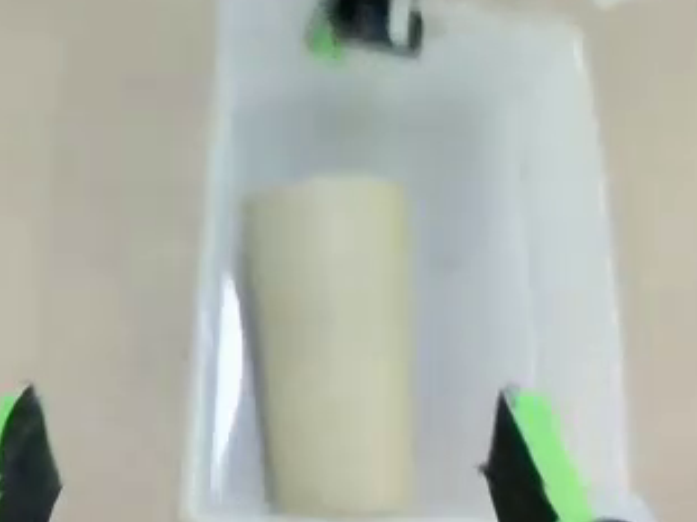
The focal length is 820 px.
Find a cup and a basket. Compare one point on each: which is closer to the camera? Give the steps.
Cup: at (330, 328), depth: about 36.4 cm
Basket: at (220, 281), depth: about 44.7 cm
Depths: 36.4 < 44.7
Closer to the camera: cup
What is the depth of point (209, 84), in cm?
49.9
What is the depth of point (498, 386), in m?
0.437
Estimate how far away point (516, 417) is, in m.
0.122
